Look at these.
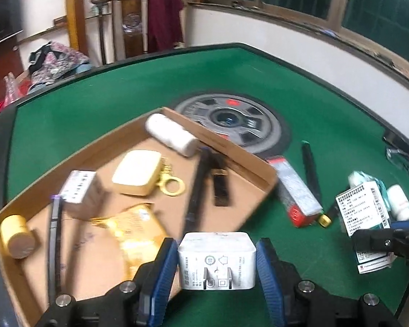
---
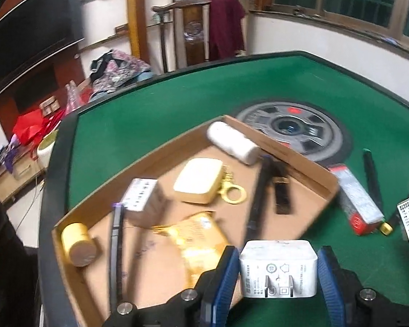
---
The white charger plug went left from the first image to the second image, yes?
No.
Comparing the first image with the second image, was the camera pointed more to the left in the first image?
No.
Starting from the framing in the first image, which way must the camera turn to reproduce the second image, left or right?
Left.
